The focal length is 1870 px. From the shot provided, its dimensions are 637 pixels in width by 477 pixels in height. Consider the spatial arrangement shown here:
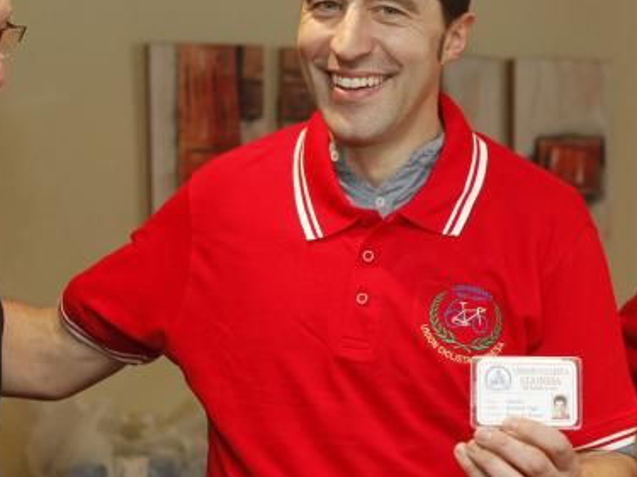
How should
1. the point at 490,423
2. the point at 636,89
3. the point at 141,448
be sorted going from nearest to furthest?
the point at 490,423 → the point at 141,448 → the point at 636,89

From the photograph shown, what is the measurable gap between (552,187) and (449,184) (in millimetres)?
137

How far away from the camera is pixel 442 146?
2.23 meters

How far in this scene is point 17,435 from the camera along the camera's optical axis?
5.62 metres

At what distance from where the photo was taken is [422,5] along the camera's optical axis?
2143mm

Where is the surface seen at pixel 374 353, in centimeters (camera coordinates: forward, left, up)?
(208, -6, -13)

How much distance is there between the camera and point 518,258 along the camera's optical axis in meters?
2.14

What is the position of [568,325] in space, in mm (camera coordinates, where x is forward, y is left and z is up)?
(2131, -287, -100)

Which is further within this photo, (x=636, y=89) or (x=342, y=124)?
(x=636, y=89)

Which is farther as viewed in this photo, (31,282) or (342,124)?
(31,282)

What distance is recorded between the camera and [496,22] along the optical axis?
6.16 meters

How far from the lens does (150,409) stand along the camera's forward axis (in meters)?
5.79

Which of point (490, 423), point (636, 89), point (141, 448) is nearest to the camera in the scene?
point (490, 423)

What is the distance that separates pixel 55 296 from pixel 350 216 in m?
3.60

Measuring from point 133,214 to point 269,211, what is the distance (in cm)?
364

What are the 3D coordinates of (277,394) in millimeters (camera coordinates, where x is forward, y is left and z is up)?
(2103, 45, -176)

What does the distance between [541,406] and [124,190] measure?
3990 millimetres

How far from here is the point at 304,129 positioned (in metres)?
2.31

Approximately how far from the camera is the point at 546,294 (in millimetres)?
2145

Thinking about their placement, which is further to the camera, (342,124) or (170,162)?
(170,162)

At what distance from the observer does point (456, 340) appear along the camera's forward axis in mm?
2093

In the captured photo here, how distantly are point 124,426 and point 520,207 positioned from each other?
3.14 meters

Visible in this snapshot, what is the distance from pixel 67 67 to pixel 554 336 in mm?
3797
